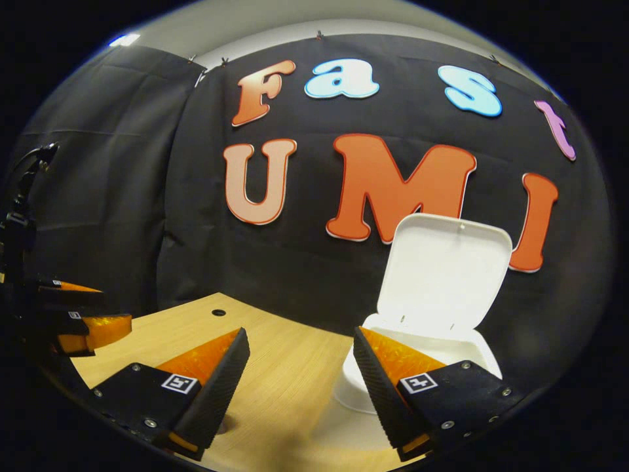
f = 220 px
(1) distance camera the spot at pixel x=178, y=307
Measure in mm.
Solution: 612 mm
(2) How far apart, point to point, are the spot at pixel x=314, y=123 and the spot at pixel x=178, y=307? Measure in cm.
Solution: 82.6 cm
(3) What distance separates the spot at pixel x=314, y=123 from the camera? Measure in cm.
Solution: 49.2 cm
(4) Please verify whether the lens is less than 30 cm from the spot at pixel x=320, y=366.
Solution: no
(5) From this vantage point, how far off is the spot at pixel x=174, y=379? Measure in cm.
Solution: 5.6 cm
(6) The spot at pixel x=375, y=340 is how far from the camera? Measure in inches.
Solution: 4.7 in
